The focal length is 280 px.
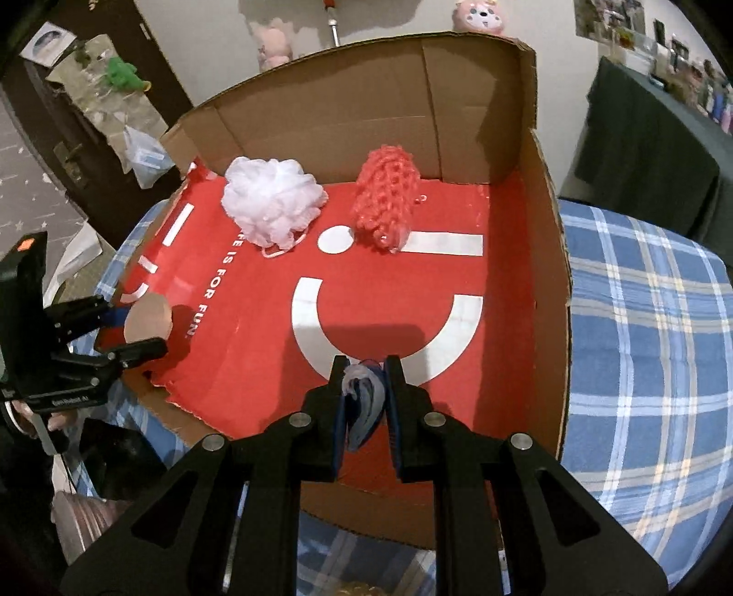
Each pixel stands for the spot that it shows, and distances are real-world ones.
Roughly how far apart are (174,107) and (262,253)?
1.479m

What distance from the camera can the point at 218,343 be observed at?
0.214 metres

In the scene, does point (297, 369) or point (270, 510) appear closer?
point (270, 510)

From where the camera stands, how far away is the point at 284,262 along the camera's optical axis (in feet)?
0.790

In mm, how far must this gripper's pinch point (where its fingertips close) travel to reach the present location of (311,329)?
79

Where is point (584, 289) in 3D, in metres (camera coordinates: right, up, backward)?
(0.159, 0.002, -0.158)

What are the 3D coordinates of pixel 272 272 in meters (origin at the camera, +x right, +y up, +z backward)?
(-0.080, 0.018, -0.239)

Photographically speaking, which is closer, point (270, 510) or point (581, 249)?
point (270, 510)

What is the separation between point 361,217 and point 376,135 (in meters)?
0.089

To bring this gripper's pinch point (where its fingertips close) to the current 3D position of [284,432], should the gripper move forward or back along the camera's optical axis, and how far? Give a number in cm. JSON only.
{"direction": "back", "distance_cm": 5.8}

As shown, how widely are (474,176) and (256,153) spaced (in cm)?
22.7

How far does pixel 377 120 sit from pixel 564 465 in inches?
11.08

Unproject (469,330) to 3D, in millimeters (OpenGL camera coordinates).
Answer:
(67, -24, -169)

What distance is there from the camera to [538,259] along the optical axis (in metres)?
0.133

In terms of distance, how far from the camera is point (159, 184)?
3.455 ft

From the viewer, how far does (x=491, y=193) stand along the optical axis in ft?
0.726

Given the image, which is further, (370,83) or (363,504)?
(370,83)

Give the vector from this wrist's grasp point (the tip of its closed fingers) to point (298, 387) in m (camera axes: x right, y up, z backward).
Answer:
(-0.045, -0.027, -0.048)

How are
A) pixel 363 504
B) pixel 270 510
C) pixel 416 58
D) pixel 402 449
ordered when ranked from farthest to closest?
1. pixel 416 58
2. pixel 363 504
3. pixel 402 449
4. pixel 270 510

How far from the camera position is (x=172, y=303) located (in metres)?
0.249

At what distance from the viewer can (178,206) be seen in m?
0.272

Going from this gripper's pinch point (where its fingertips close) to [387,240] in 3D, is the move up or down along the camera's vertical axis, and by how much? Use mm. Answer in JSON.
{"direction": "up", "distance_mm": 74}

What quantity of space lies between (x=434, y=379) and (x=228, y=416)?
145 millimetres

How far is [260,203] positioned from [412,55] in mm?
165

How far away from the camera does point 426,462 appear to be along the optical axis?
0.065 meters

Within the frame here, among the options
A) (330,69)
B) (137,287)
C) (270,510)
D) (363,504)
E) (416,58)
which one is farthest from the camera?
(137,287)

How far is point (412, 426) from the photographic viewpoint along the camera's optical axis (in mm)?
78
